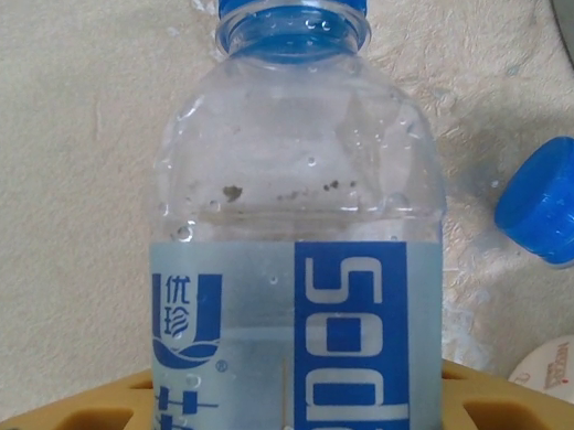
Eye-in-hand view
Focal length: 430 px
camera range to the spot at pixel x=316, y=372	6.0 centimeters.
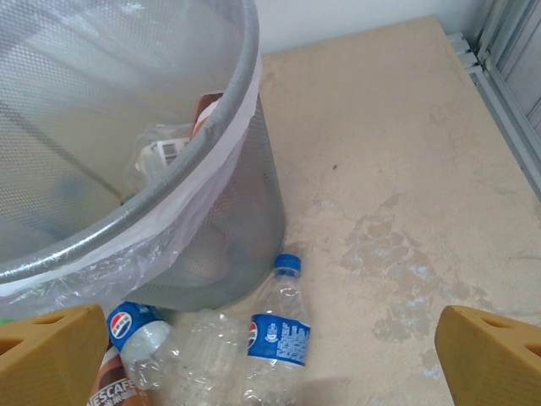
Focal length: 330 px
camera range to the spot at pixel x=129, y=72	33.3 centimeters.
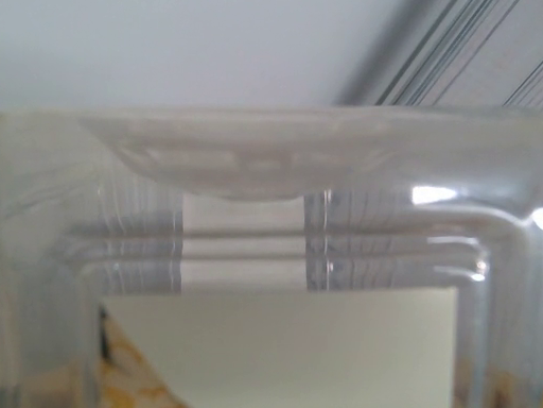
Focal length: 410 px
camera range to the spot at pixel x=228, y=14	43.6 centimeters.
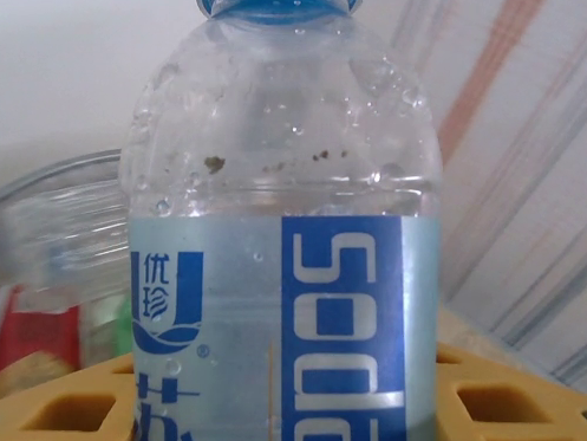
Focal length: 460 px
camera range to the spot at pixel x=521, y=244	61.8 centimeters.
